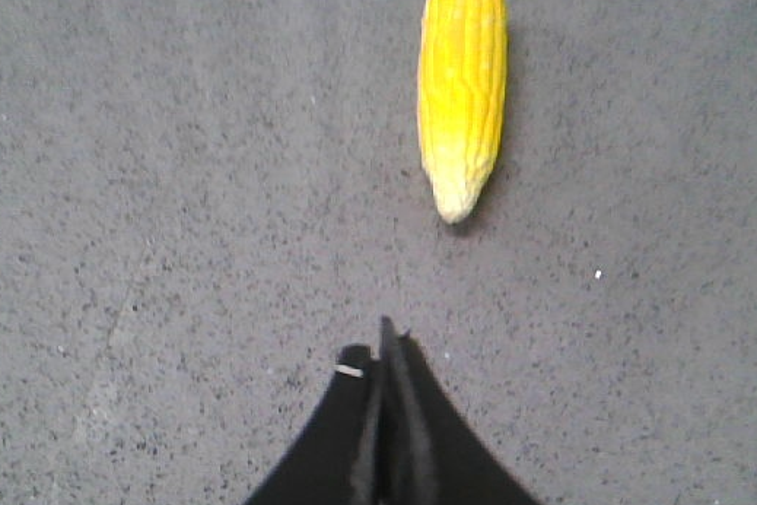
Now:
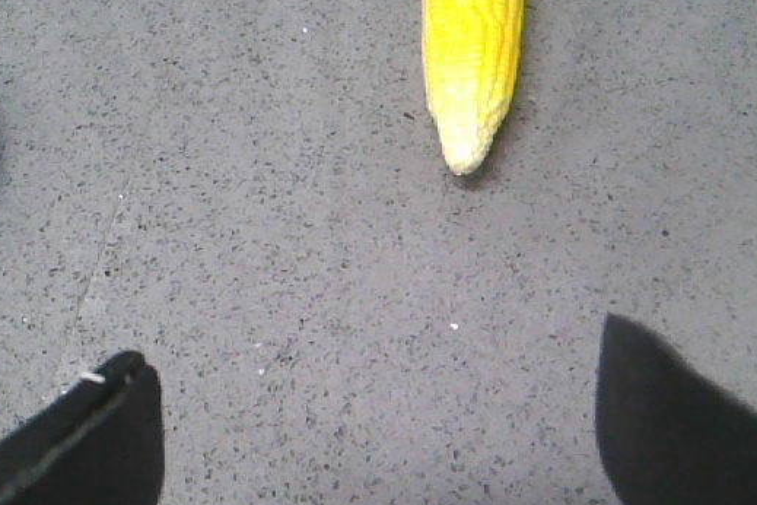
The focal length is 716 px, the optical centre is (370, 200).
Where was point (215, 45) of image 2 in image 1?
[233, 113]
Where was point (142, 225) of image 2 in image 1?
[166, 266]
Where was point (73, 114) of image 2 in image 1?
[106, 171]
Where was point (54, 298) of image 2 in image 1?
[87, 330]
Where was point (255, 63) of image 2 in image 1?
[269, 128]
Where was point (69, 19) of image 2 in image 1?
[103, 89]
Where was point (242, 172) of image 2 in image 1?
[257, 221]
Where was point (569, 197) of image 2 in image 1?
[549, 244]
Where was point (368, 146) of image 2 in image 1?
[369, 199]
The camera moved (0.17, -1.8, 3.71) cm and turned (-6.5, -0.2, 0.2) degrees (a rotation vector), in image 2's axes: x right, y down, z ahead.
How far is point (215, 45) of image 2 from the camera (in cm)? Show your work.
In image 1: (233, 113)
Lens distortion: small
Corrected for the turn = (233, 113) rotated by (6.5, 0.2, -0.2) degrees = (232, 30)
Parallax in x = 232 - 215 = 17 px
Pixels from centre = 232 - 370 = -138 px
Depth = (focal length * move right - pixels from centre * move ahead) / parallax = (716 * 0.17 - (-138) * 3.71) / 17 = (121.72 - (-511.98)) / 17 = 633.7 / 17 = 37.3 cm
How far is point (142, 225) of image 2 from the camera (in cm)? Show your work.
In image 1: (166, 266)
Lens distortion: small
Corrected for the turn = (166, 266) rotated by (6.5, 0.2, -0.2) degrees = (170, 185)
Parallax in y = 185 - 225 = -40 px
Pixels from centre = 185 - 200 = -15 px
Depth = (focal length * move down - pixels from centre * move ahead) / parallax = (716 * (-1.8) - (-15) * 3.71) / (-40) = (-1288.8 - (-55.65)) / (-40) = -1233.15 / (-40) = 30.8 cm
